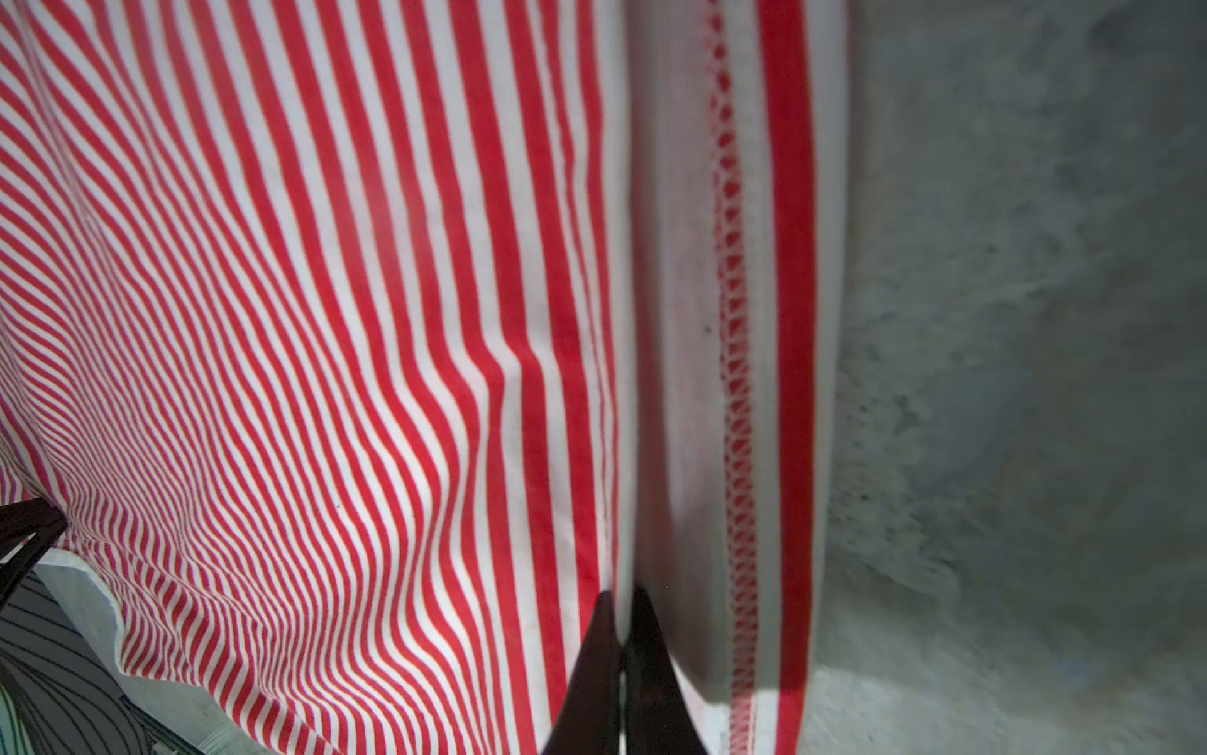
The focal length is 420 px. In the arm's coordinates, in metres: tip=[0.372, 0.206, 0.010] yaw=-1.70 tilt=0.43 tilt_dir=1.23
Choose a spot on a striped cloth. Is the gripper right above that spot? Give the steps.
Striped cloth: pixel (349, 305)
Where the gripper would land: (620, 601)
Error right in the picture ~ -0.068 m
Error up in the picture ~ 0.059 m
Picture right, in the arm's axes = (cos(yaw), sin(yaw)) = (cos(-1.70), sin(-1.70)) = (-0.129, -0.992)
Picture up, in the arm's axes = (-sin(yaw), cos(yaw)) = (0.992, -0.129)
Move = error right * picture right + error up * picture up = -0.068 * (-0.129, -0.992) + 0.059 * (0.992, -0.129) = (0.067, 0.060) m
Goal = tip + move = (0.372, 0.206) + (0.067, 0.060) = (0.439, 0.266) m
Length of the move = sqrt(0.067**2 + 0.060**2) = 0.090 m
Lined up (within 0.02 m)? 0.090 >= 0.02, so no
